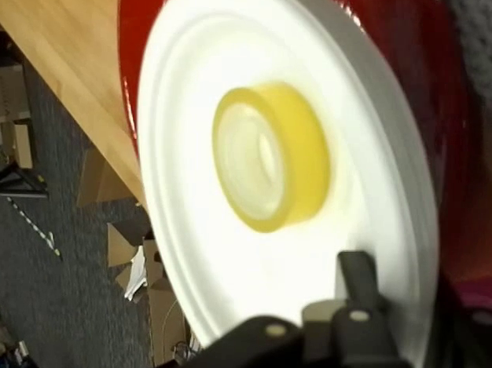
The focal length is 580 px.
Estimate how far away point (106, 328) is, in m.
3.688
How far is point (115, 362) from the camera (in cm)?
372.9
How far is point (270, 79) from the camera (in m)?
0.192
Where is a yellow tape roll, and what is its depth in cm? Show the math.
Position in the image: (269, 141)
Edges: (252, 87), (289, 224)
Size in the image = √((289 − 252)² + (224 − 87)²) = 142 px
Real size ≈ 4.6 cm
Depth = focal length × real size ÷ size in the image = 580 × 4.6 ÷ 142 = 18.8 cm
